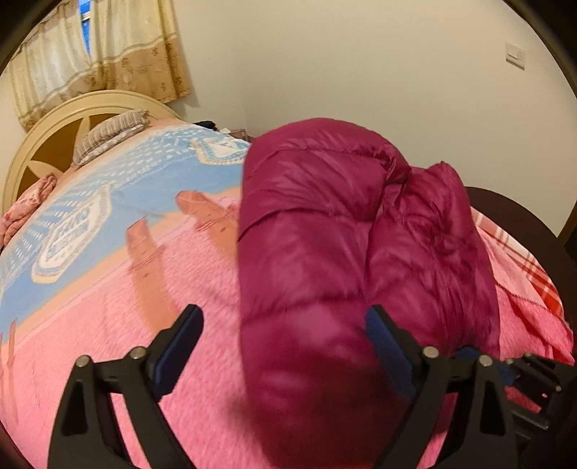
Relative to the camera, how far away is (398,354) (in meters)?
0.070

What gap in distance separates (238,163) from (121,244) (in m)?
0.273

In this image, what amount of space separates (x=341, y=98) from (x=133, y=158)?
1.002 meters

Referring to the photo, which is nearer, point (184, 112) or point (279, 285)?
point (279, 285)

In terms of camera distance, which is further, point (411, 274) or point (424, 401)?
point (411, 274)

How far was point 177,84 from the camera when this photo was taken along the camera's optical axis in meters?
1.176

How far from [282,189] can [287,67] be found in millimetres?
1371

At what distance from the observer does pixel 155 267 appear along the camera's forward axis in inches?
9.38

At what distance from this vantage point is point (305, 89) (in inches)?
42.06

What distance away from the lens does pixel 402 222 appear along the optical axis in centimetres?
15.9

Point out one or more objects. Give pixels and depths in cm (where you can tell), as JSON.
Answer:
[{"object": "bulky magenta puffer jacket", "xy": [324, 230], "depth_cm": 15.2}, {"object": "cream headboard", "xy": [54, 126]}, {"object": "striped pillow", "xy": [109, 133], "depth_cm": 90.2}, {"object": "bed", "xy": [109, 288], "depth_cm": 22.2}, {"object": "red checked cloth", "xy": [534, 288]}]

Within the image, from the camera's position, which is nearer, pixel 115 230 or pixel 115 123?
pixel 115 230

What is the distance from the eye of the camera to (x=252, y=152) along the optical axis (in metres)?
0.215

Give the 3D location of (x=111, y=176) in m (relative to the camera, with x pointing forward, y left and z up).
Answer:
(0.538, 0.555, 0.230)

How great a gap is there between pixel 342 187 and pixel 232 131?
6.220 feet

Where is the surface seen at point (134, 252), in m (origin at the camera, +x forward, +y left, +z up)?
(0.266, 0.209, -0.007)

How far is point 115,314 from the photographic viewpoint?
19.4 cm

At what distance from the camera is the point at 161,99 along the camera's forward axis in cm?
117.7
